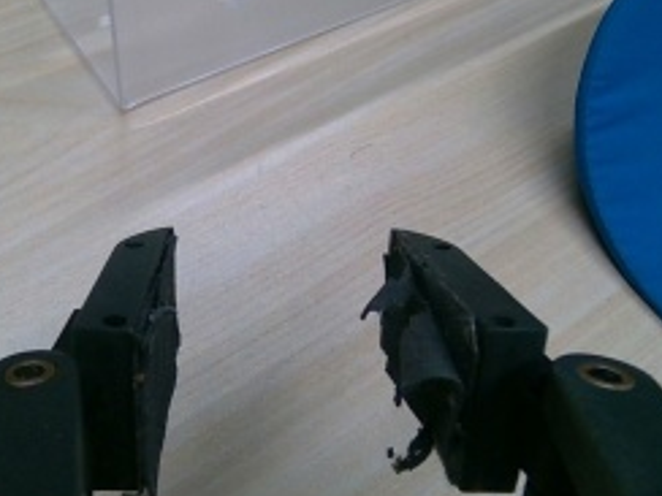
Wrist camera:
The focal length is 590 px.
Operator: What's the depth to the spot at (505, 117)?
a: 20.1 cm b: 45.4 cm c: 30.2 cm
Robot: a
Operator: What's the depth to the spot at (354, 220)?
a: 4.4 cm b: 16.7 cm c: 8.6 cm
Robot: b
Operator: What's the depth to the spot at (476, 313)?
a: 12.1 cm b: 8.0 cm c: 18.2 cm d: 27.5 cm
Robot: b
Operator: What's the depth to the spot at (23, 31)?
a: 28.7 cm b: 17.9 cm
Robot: b
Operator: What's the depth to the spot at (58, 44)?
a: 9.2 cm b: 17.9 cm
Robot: b
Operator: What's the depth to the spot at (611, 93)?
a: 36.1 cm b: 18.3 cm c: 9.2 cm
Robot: b
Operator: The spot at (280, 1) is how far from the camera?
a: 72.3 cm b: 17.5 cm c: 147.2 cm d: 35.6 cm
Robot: b
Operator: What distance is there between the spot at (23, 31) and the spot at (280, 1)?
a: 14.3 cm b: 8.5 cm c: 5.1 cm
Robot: b
